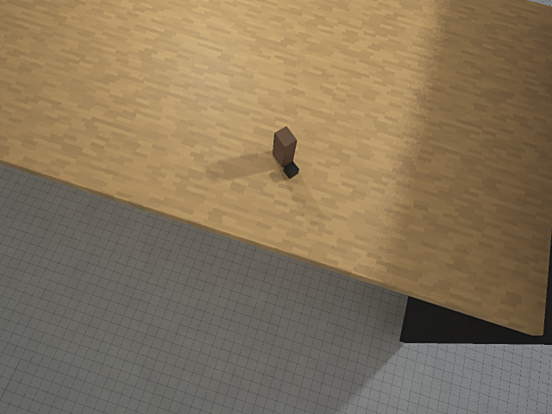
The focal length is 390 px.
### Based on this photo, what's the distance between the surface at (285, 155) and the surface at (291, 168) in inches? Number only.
1.3

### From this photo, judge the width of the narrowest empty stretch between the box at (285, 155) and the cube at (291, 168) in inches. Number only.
0.2

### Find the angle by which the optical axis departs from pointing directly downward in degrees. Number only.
19

